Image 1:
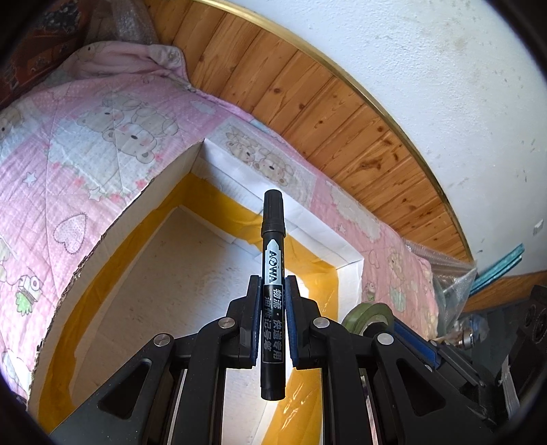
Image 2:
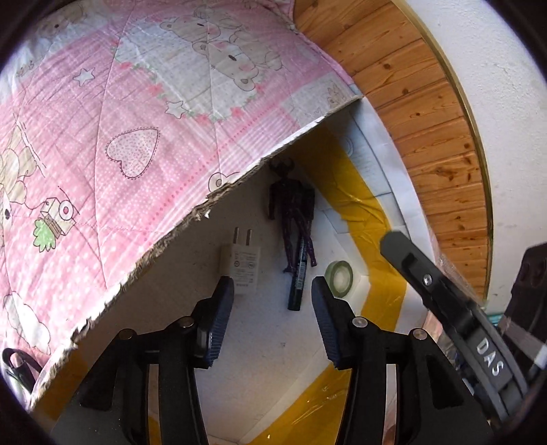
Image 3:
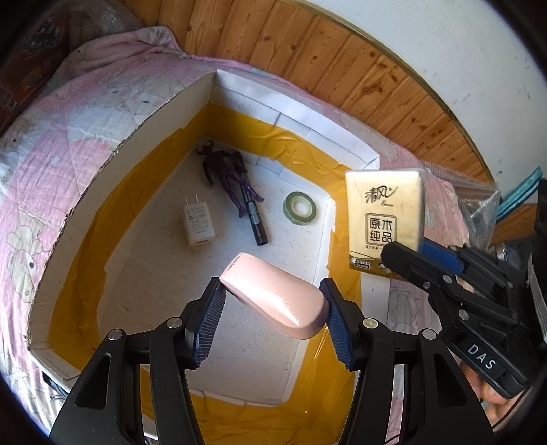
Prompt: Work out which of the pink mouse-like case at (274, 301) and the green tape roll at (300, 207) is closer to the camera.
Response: The pink mouse-like case.

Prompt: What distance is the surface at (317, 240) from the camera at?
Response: Approximately 28.6 centimetres.

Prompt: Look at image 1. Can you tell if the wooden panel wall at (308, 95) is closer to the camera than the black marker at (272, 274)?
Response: Nope.

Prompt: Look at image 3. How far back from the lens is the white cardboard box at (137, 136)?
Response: Approximately 11.9 centimetres.

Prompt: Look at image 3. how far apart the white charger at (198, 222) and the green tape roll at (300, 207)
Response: Approximately 14.1 centimetres.

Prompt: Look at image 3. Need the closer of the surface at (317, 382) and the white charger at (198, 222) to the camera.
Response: The surface at (317, 382).

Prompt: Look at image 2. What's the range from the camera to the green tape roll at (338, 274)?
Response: Approximately 25.2 centimetres.

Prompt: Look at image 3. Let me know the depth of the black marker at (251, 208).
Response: Approximately 25.3 centimetres.

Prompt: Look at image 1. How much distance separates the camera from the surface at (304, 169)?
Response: Approximately 47.8 centimetres.

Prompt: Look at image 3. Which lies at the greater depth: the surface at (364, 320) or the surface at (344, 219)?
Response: The surface at (344, 219).

